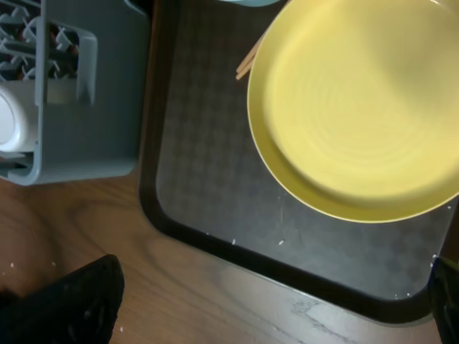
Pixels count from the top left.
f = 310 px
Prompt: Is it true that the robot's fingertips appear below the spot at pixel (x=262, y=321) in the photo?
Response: no

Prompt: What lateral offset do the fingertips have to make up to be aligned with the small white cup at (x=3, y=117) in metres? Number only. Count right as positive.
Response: -0.216

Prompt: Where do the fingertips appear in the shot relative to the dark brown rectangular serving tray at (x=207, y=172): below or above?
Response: below

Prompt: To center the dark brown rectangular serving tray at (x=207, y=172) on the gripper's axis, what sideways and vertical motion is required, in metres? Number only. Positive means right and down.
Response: -0.063, 0.056

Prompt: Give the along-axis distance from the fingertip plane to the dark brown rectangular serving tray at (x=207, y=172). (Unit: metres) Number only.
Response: 0.203

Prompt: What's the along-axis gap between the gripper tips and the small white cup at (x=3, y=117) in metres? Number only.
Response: 0.168

